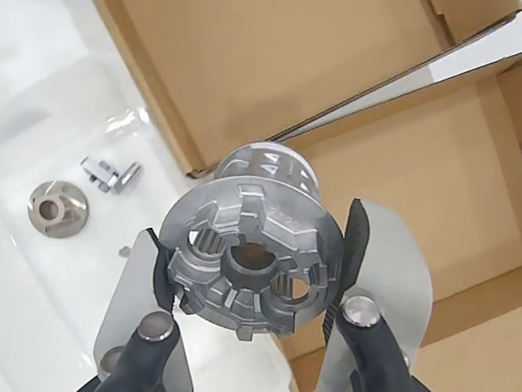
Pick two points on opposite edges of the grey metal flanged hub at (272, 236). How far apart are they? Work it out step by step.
Physical span: about 4.9 cm
Endpoints: (173, 282), (328, 212)
Apparent span = sqrt((328 - 173)^2 + (282 - 212)^2) = 170 px
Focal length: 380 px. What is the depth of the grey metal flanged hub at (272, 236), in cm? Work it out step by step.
Distance from the camera = focal length * physical span / apparent span = 380 * 4.9 / 170 = 11.0 cm
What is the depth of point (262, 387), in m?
0.309
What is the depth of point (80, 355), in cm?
37.5
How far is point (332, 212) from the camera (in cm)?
38.3
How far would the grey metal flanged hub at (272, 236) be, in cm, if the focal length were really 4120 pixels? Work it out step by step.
Distance from the camera = focal length * physical span / apparent span = 4120 * 4.9 / 170 = 118.8 cm
